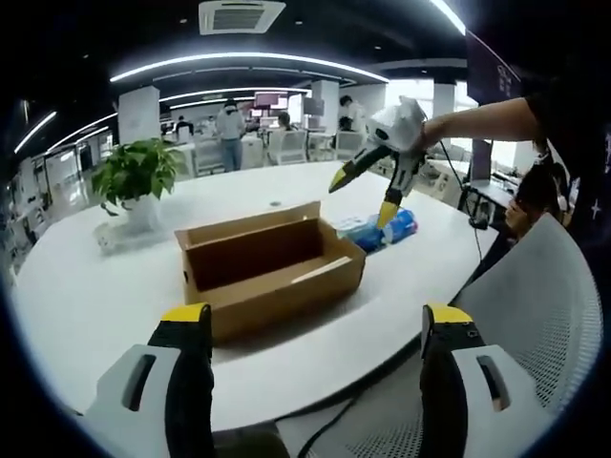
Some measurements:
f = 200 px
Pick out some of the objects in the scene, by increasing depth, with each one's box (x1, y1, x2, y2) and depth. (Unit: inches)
- brown cardboard box: [176, 202, 366, 344]; 15.8 in
- blue plastic package: [337, 208, 417, 254]; 18.0 in
- white office chair: [194, 139, 224, 177]; 112.6 in
- white office chair: [268, 131, 307, 165]; 112.9 in
- computer monitor: [254, 92, 281, 108]; 119.4 in
- white office chair: [334, 132, 365, 162]; 121.4 in
- computer monitor: [270, 95, 288, 110]; 126.6 in
- computer monitor: [260, 117, 278, 128]; 129.8 in
- computer monitor: [304, 97, 325, 116]; 142.0 in
- white office chair: [177, 126, 192, 144]; 167.6 in

